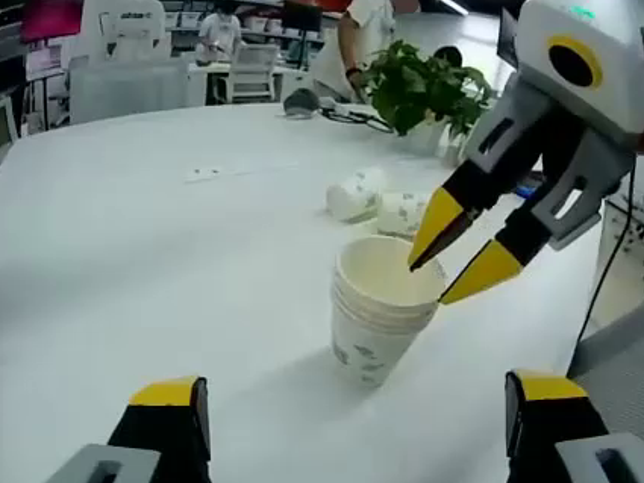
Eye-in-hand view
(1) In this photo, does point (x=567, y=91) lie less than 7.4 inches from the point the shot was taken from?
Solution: yep
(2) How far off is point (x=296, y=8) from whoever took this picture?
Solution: About 323.6 centimetres from the camera.
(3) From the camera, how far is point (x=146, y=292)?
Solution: 29.4 centimetres from the camera.
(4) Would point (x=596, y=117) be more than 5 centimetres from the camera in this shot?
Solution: yep
